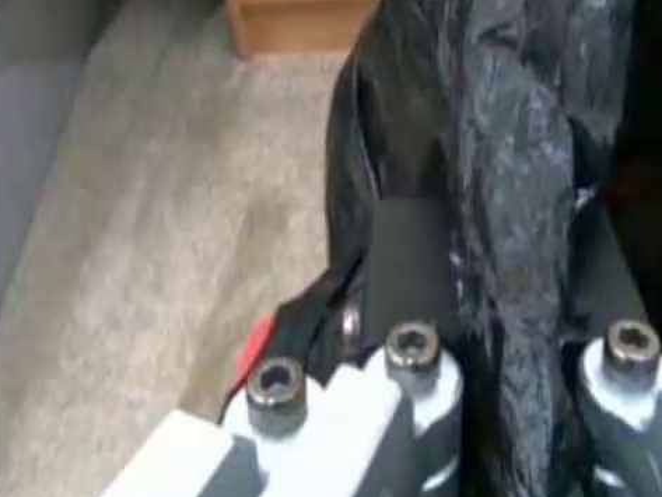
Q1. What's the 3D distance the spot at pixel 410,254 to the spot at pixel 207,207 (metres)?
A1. Somewhere around 0.589 metres.

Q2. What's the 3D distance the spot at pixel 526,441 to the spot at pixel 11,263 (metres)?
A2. Somewhere around 0.667 metres.

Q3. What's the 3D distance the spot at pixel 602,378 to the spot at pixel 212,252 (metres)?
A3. Somewhere around 0.576 metres.

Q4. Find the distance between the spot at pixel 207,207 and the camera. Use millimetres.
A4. Roughly 688 millimetres from the viewpoint.

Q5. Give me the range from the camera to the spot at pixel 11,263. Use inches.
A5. It's 26.6 inches away.

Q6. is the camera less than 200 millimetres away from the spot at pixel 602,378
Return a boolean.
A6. True

